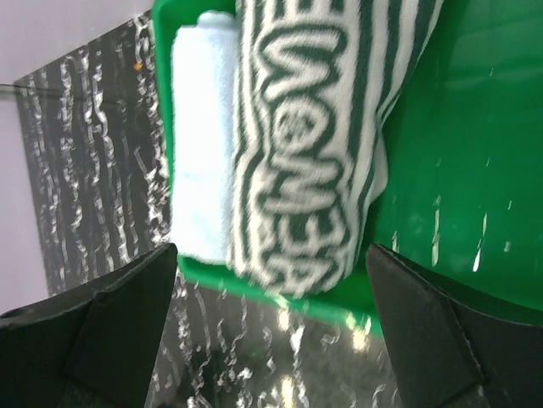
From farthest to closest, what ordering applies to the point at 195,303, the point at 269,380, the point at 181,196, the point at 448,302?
the point at 195,303, the point at 269,380, the point at 181,196, the point at 448,302

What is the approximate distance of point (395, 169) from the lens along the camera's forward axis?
0.233 metres

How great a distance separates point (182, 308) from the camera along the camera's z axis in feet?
1.424

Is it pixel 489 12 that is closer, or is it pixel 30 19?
pixel 489 12

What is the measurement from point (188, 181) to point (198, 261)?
0.079m

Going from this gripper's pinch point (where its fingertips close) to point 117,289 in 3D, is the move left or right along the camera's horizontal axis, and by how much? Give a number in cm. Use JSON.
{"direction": "left", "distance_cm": 4.3}

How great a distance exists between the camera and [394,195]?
0.237 m

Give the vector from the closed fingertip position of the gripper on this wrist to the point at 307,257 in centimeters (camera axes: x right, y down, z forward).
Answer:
(2.2, 1.1, 5.2)

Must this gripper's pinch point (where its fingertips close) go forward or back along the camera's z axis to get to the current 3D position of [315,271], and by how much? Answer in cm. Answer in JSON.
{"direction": "forward", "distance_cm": 5.7}

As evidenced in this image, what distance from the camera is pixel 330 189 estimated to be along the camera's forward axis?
189mm

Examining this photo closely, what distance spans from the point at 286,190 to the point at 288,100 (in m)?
0.050

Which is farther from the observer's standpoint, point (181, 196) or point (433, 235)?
point (181, 196)

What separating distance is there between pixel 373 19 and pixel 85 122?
496mm

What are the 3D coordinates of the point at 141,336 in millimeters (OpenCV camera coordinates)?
(-44, 42, 109)

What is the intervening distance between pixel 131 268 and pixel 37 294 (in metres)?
0.877

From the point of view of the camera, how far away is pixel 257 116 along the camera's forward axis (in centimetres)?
20.2

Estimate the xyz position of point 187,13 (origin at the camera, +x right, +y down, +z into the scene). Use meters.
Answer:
(-0.071, -0.159, 0.270)

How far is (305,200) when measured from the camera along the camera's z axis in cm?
19.0

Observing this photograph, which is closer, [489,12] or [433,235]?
[489,12]

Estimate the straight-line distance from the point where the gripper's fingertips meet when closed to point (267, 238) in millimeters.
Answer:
52

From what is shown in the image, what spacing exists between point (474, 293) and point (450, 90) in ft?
0.527

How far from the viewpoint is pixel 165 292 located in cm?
13.3

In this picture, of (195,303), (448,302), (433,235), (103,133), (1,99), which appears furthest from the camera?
(1,99)

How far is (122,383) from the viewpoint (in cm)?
9.6

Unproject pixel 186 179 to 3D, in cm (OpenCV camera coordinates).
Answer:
(-7.1, -2.2, 26.7)

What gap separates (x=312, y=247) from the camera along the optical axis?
0.656ft

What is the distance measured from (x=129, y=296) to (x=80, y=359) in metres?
0.026
